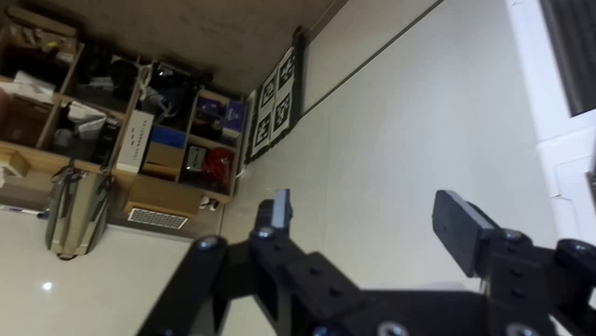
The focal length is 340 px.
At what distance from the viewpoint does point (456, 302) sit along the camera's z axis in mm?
92

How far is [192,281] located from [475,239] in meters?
0.10

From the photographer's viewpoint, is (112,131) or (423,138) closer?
(423,138)

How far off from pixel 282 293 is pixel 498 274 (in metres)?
0.06

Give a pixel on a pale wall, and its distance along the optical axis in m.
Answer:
(386, 149), 1.039 m

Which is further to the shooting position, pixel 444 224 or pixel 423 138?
pixel 423 138

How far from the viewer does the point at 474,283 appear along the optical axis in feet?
2.25

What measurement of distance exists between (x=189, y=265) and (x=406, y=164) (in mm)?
903

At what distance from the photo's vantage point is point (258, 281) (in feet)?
0.38

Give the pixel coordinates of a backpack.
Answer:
[76, 212]

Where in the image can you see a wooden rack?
[32, 153]

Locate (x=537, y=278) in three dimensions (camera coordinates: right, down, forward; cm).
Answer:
(6.5, 3.0, 9.2)

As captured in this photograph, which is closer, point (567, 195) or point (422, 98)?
point (567, 195)

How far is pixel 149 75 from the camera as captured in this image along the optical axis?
2624 mm

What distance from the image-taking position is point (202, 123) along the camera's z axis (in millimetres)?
2903

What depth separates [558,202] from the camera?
34.5cm

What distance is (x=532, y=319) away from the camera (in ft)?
0.25

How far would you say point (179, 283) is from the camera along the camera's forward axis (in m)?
0.09

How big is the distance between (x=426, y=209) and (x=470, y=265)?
0.75 m

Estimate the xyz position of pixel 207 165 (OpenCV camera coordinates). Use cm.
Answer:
(-75.1, -2.8, 283.7)
